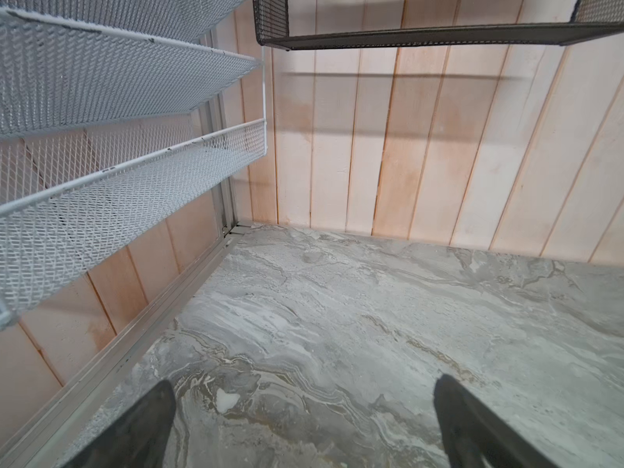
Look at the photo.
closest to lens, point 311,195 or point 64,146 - point 64,146
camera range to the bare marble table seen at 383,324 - 29.6 centimetres
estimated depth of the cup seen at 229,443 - not visible
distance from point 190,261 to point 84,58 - 35.6 centimetres
